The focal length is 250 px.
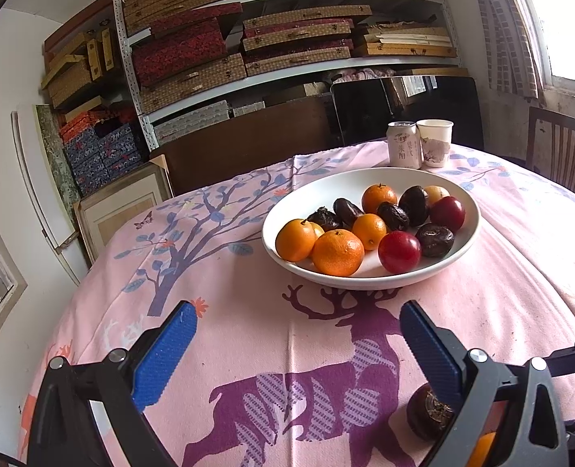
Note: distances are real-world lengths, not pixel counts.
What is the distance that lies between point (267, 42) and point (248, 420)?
1.300m

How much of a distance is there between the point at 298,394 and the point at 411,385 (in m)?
0.078

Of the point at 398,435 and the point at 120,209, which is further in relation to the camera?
the point at 120,209

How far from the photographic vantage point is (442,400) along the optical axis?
59 mm

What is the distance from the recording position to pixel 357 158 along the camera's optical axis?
541mm

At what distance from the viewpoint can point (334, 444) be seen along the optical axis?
111 mm

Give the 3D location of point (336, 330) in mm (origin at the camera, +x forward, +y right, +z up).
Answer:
(189, 39, -78)

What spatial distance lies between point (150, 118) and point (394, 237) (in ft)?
4.167

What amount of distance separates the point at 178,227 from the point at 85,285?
0.725ft

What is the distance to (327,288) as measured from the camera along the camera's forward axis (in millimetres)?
231

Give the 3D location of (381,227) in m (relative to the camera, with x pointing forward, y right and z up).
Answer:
(0.235, 0.093, 0.006)

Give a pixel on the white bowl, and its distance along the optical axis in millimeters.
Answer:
[470,227], 206 millimeters

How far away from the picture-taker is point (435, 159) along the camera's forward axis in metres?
0.396

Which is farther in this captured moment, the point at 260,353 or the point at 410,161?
the point at 410,161

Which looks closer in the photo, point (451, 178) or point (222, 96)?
point (451, 178)

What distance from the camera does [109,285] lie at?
0.321m

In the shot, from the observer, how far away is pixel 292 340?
7.52 inches

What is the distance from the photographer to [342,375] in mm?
154
